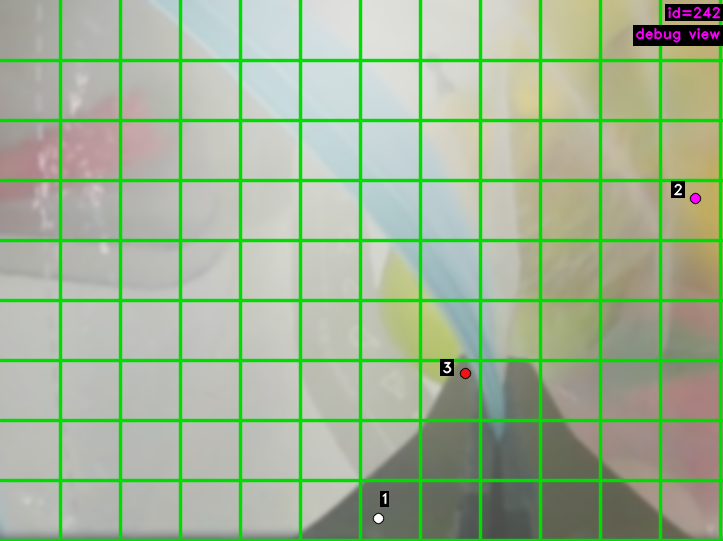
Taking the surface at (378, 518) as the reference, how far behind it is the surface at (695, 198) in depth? 22.2 cm more distance.
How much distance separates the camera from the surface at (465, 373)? About 13.0 cm.
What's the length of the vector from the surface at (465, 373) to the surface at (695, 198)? Estimated: 20.6 cm.
